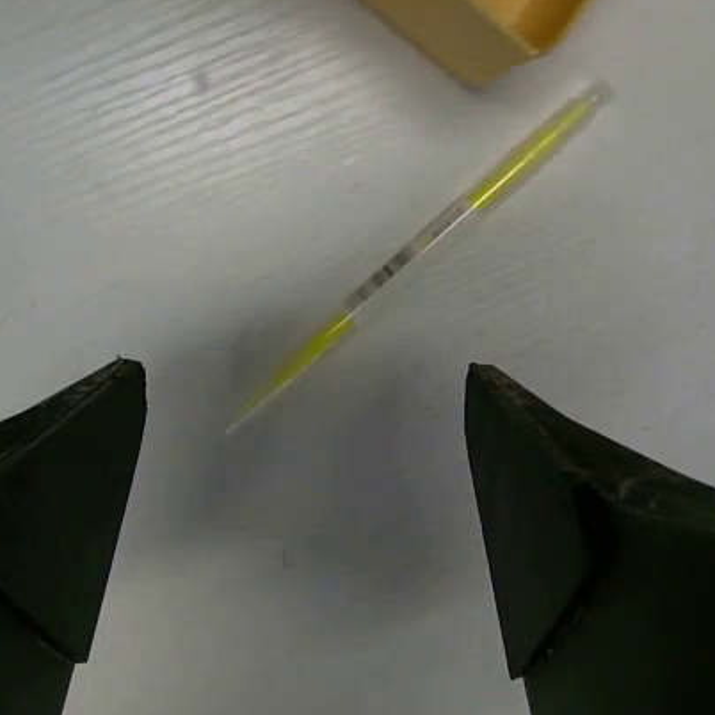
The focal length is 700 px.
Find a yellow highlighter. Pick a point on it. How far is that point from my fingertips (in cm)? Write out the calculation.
Where the fingertips would meet: at (301, 378), depth ≈ 14.9 cm
Yellow highlighter: at (523, 160), depth ≈ 20.9 cm
Forward = object depth − fingertip depth = 20.9 − 14.9 = 6.0 cm
Right of the fingertips ≈ 6.5 cm
Down from the fingertips ≈ -5.8 cm
Straight-line distance = √(forward² + right² + down²) = √(6.0² + 6.5² + (-5.8)²) = 10.6 cm
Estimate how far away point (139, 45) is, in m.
0.20
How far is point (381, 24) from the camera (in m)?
0.20
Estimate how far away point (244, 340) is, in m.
0.22
